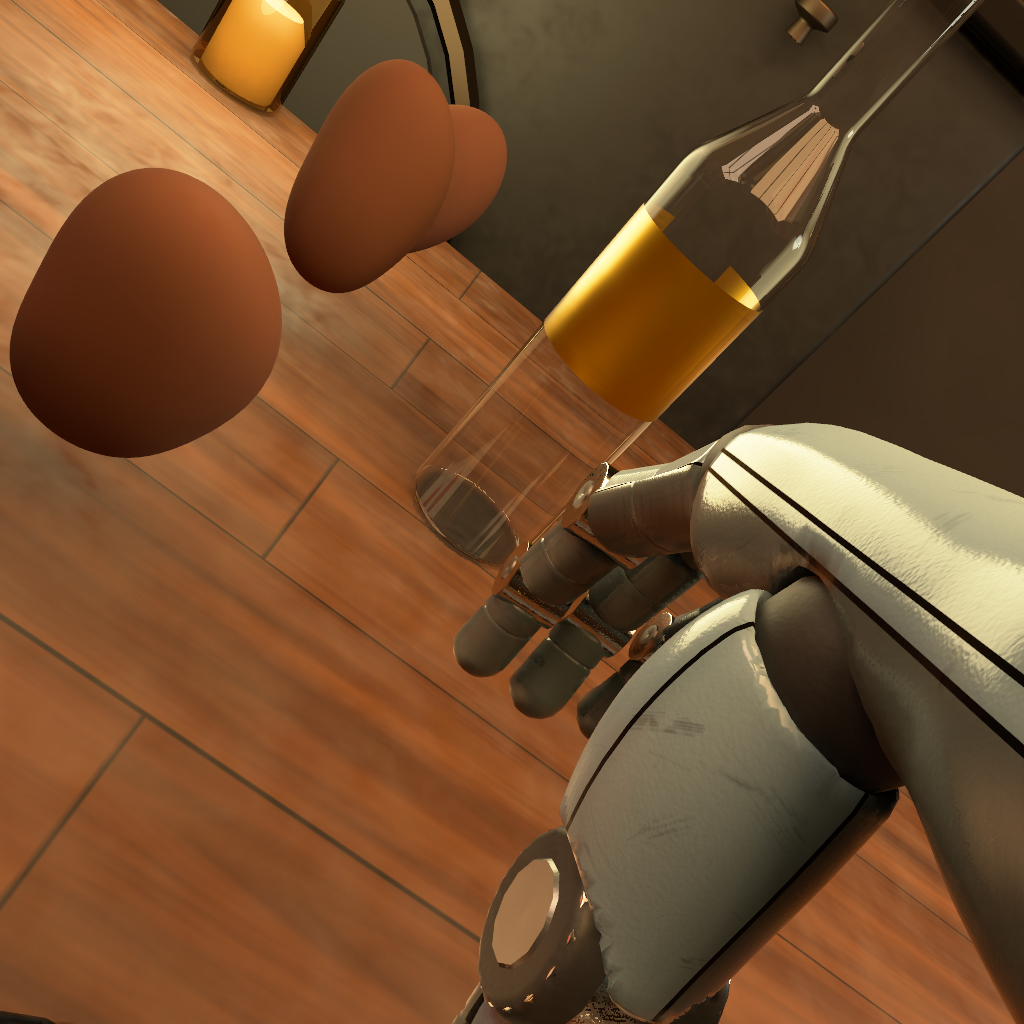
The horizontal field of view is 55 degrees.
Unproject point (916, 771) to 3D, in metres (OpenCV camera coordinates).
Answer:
(0.034, 0.022, 0.082)

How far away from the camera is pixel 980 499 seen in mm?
100

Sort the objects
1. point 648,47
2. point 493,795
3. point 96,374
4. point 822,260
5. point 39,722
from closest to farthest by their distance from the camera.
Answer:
point 96,374 → point 39,722 → point 493,795 → point 648,47 → point 822,260

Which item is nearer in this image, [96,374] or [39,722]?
[96,374]

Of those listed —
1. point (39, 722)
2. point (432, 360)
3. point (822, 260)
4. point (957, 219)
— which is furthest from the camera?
point (957, 219)

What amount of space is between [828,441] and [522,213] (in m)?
1.208

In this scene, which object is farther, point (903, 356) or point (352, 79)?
point (903, 356)

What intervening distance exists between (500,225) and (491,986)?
1249mm

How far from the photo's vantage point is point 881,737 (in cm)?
9.4

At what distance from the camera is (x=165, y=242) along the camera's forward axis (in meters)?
0.317

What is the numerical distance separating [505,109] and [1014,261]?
3.880ft

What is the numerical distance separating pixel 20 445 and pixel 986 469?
204.3cm

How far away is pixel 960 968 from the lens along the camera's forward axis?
702 mm

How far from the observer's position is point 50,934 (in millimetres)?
324

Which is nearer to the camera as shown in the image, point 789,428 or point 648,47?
point 789,428

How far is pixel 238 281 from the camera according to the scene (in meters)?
0.328

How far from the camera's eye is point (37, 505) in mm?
445

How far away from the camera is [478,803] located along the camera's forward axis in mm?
498

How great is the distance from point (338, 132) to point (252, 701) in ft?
1.145

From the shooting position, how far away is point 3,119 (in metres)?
0.654

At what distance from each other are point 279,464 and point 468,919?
0.284m

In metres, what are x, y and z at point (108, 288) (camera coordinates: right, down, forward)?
(-0.135, -0.075, 0.327)

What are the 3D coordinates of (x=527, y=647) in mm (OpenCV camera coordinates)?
(10, 87, 625)
